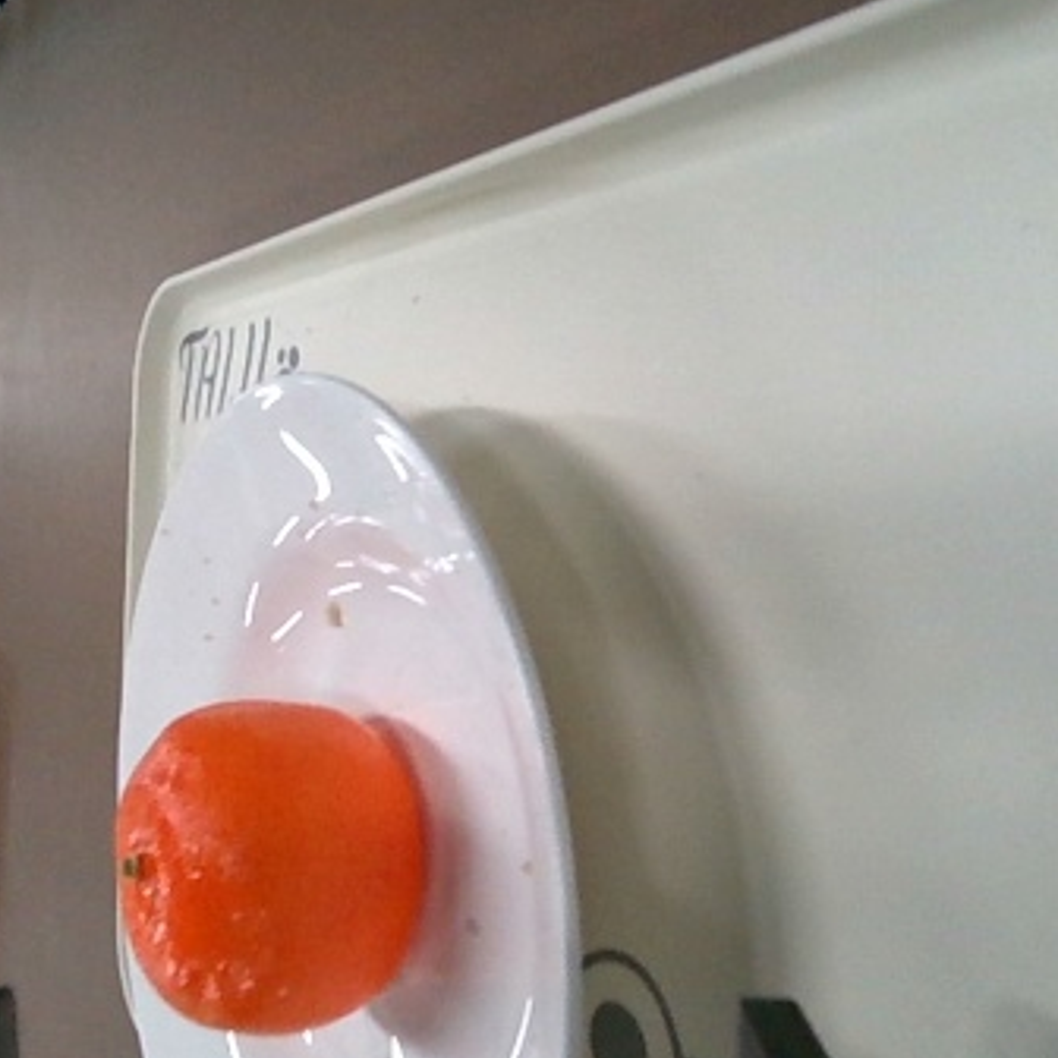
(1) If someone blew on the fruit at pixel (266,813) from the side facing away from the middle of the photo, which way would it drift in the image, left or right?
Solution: Right
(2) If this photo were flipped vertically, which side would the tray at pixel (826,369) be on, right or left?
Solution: Right
